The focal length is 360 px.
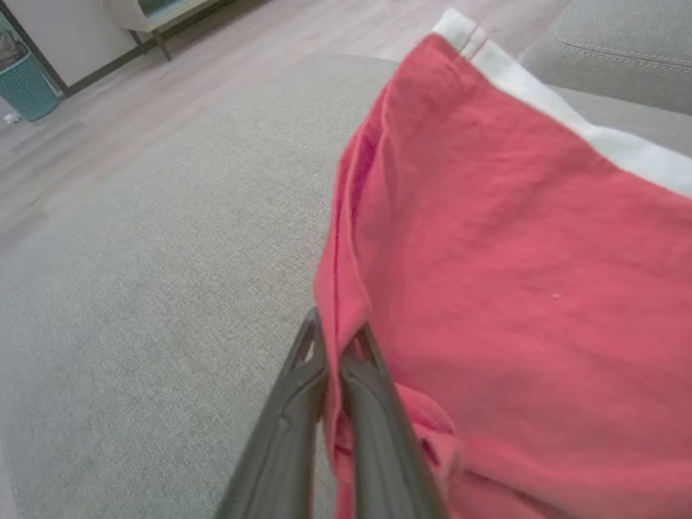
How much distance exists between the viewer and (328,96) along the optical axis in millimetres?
385

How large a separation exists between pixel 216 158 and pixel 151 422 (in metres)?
0.257

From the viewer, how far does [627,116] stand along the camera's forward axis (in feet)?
0.849

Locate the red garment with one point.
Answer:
(553, 274)

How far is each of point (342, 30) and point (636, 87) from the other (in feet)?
4.866

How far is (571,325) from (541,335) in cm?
1.3

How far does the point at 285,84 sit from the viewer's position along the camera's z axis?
449 mm

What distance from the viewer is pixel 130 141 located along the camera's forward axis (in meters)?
1.409

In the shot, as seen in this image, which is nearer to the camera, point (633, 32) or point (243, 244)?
point (243, 244)

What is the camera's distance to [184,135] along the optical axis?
41.6cm

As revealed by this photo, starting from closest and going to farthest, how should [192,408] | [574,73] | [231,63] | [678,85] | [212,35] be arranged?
1. [192,408]
2. [678,85]
3. [574,73]
4. [231,63]
5. [212,35]

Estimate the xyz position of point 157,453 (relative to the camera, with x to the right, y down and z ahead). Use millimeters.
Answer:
(-99, 102, 173)

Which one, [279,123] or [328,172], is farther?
[279,123]

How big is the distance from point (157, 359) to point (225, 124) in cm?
29.8

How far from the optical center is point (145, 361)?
0.697 ft

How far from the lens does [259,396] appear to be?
6.84 inches

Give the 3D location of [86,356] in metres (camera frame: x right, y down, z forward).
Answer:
(-0.183, 0.068, 0.234)

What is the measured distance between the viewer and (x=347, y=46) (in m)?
1.456
